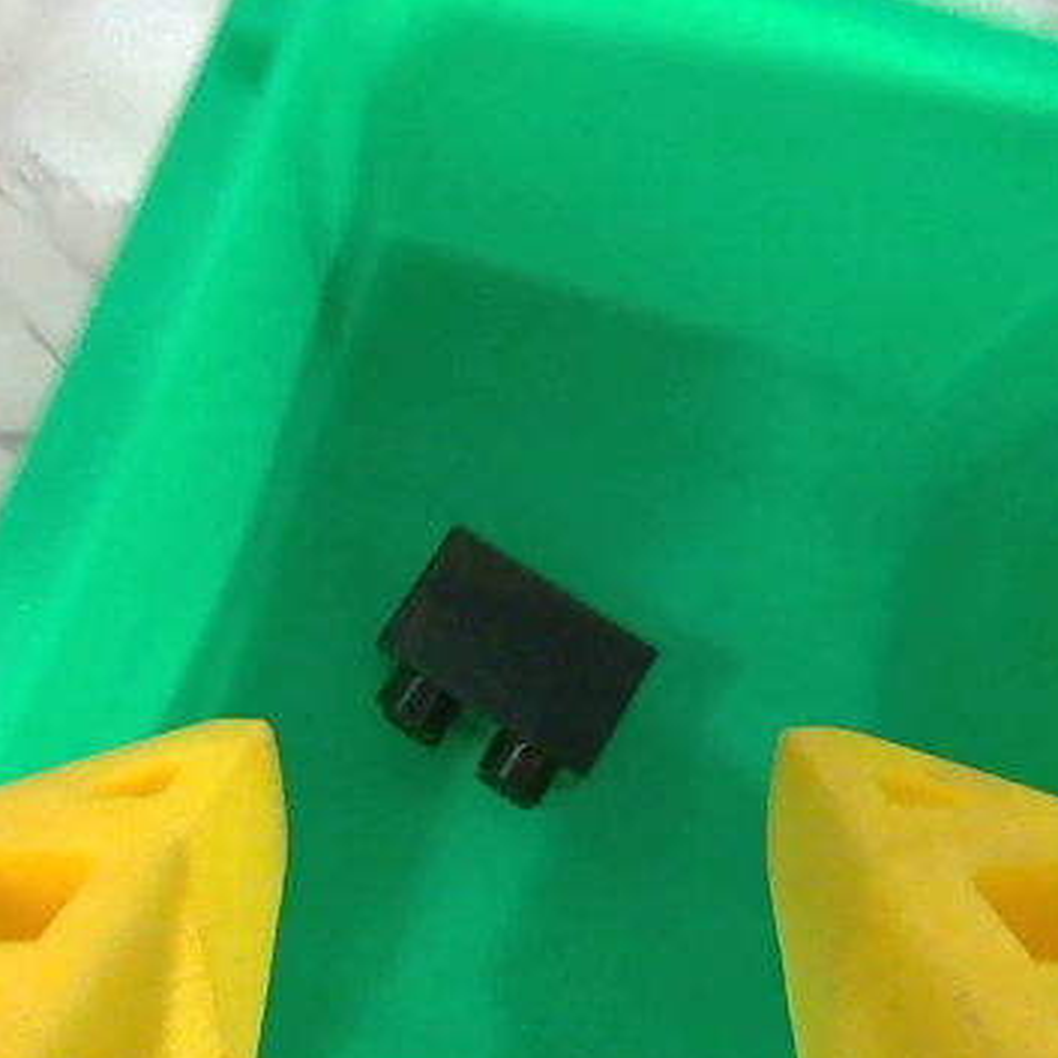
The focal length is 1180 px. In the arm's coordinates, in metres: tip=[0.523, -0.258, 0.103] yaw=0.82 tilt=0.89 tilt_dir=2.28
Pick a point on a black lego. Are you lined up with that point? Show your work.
Black lego: at (514, 663)
Spot straight below the gripper: (458, 822)
Error right in the picture: about 0.003 m
Error up in the picture: about 0.018 m
Picture right, in the arm's axes = (cos(yaw), sin(yaw)) = (cos(0.82), sin(0.82)) = (0.682, 0.731)
Picture up, in the arm's axes = (-sin(yaw), cos(yaw)) = (-0.731, 0.682)
Move = error right * picture right + error up * picture up = 0.003 * (0.682, 0.731) + 0.018 * (-0.731, 0.682) = (-0.011, 0.014) m
Target = tip + move = (0.523, -0.258) + (-0.011, 0.014) = (0.512, -0.244) m
Distance to move = sqrt((-0.011)^2 + 0.014^2) = 0.018 m
Lined up (within 0.02 m)? 0.018 < 0.02, so yes
